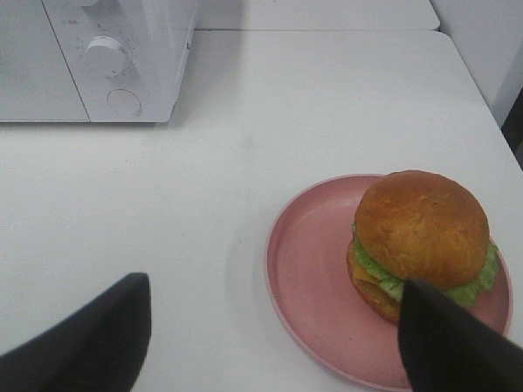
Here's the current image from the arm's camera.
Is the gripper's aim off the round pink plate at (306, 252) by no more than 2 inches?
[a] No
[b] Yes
a
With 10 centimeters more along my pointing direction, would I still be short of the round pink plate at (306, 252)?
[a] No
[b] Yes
b
